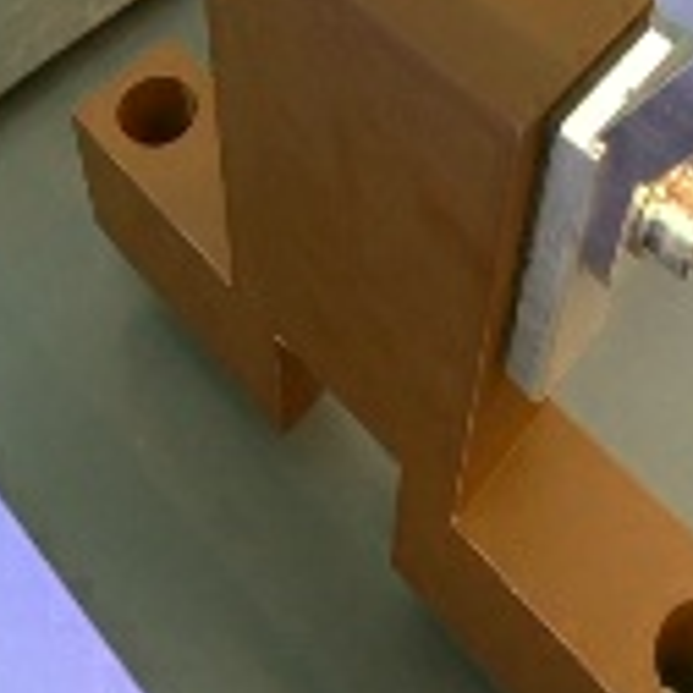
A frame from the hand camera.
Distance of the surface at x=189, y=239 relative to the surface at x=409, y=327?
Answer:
Around 0.077 m.
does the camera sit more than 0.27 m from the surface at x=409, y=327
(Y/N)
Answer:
N.
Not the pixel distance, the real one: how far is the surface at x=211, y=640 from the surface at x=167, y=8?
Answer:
Around 0.180 m.
